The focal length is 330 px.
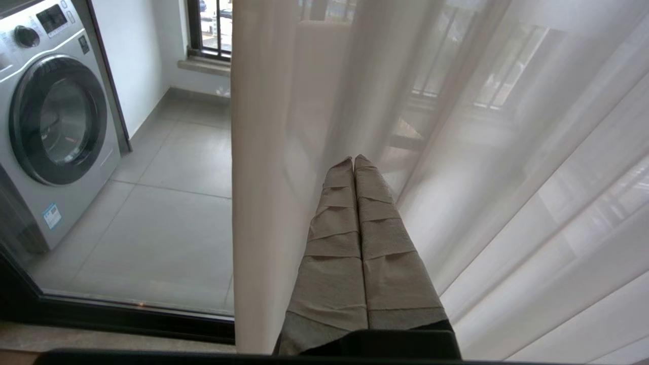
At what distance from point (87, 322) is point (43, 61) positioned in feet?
2.87

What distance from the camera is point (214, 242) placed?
146.2 centimetres

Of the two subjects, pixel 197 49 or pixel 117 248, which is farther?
pixel 197 49

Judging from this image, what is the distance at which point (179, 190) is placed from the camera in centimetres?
159.9

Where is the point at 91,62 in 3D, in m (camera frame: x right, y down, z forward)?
(-0.927, -0.492, 1.245)

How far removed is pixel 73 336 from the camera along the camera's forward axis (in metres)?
1.08

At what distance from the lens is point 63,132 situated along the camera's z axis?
1169mm

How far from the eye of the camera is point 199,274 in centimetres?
135.0

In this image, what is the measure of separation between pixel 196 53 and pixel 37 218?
1.27m

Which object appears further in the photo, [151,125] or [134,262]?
[151,125]

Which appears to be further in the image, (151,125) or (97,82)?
(151,125)

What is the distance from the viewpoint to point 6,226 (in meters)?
1.03

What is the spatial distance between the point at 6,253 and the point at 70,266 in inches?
14.25

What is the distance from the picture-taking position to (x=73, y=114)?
1207 mm

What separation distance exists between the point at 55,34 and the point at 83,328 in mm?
994

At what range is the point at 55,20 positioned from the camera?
1.06 metres

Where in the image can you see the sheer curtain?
[507,178]

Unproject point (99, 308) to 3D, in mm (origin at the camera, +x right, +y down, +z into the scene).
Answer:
(-785, 411, 1102)
